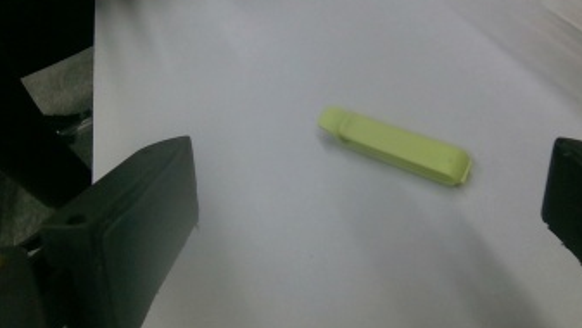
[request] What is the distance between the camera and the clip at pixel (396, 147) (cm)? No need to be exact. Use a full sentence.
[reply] The distance between the lens and the clip at pixel (396, 147) is 16cm.
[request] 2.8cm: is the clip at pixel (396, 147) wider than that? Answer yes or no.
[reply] no
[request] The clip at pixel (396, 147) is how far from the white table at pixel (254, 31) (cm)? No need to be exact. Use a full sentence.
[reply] The estimated distance from the clip at pixel (396, 147) to the white table at pixel (254, 31) is 13cm.
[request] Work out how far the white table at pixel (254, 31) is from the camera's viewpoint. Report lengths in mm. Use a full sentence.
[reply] The camera sees the white table at pixel (254, 31) at a depth of 241mm.
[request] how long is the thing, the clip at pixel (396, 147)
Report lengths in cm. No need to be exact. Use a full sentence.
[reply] From one end to the other, the clip at pixel (396, 147) is roughly 7cm.
